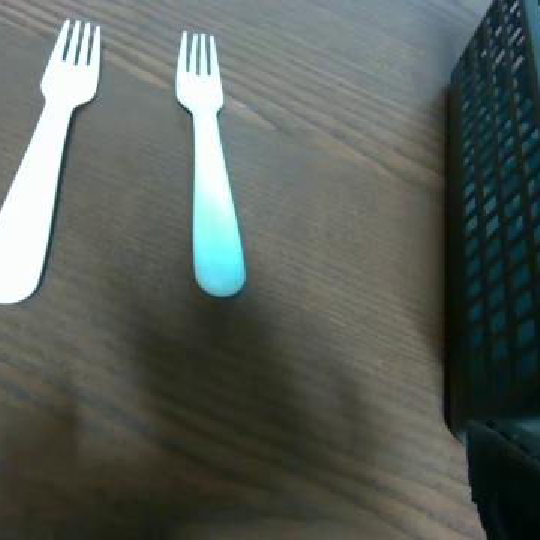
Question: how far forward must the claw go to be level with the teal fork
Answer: 163 millimeters.

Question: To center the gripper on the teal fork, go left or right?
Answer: Left.

